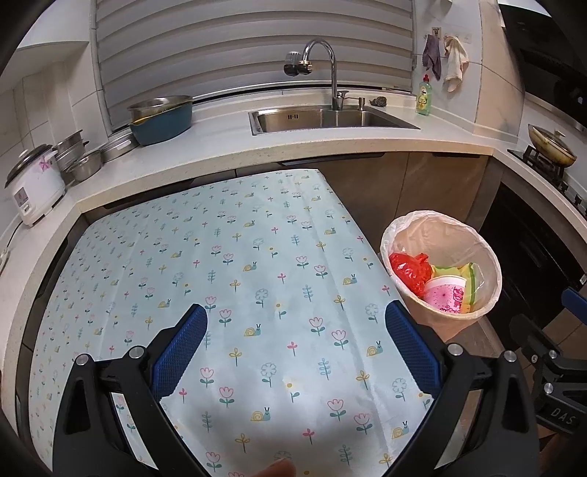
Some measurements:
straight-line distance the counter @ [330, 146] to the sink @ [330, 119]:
50.5 cm
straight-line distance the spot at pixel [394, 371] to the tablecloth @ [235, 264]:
25.1 cm
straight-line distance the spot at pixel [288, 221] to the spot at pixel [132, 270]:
29.1 cm
